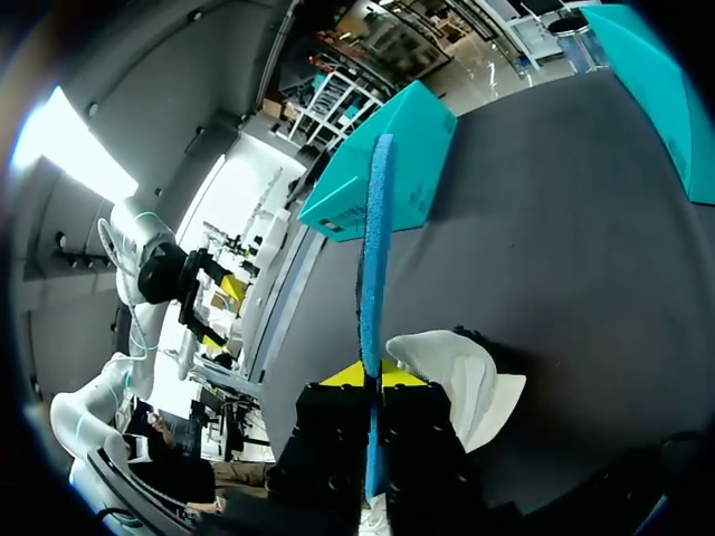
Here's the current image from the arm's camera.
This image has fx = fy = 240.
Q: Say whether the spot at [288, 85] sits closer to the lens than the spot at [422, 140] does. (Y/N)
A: N.
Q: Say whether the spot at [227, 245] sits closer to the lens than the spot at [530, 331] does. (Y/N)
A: N.
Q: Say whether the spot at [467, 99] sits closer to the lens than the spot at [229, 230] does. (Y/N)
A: Y.
